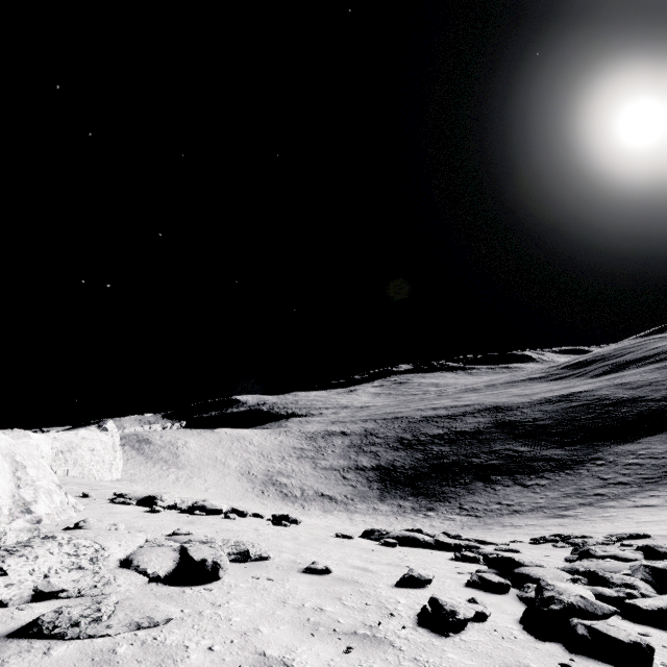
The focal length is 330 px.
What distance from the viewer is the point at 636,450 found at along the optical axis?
141 feet

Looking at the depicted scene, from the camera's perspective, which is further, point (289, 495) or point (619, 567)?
point (289, 495)

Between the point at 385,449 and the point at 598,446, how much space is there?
3840 centimetres

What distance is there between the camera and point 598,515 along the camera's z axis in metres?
27.5

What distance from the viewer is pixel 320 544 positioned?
8.87 m

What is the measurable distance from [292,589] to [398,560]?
13.6 feet

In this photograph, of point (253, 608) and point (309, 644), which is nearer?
point (309, 644)

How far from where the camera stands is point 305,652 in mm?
2811

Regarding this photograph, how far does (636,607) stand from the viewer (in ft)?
13.8

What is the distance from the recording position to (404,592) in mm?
4785

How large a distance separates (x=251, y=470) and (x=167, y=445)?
18.1 metres

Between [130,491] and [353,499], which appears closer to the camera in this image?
[130,491]

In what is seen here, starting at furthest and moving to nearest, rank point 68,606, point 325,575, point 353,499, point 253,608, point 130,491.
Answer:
point 353,499, point 130,491, point 325,575, point 253,608, point 68,606

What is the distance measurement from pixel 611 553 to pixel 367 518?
3905cm

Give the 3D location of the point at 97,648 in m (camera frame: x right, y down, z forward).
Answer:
(-1.83, 2.44, 2.58)

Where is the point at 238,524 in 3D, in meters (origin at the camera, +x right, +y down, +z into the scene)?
(-3.28, 6.58, 11.47)

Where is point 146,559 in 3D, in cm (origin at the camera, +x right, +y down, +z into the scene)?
(-250, 302, 446)

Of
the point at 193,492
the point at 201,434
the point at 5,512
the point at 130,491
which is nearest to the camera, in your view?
the point at 5,512

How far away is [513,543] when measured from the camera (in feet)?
59.9

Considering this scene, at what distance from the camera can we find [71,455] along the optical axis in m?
36.8

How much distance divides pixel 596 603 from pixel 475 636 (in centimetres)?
154

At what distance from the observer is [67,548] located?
163 inches

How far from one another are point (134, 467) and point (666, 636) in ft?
202
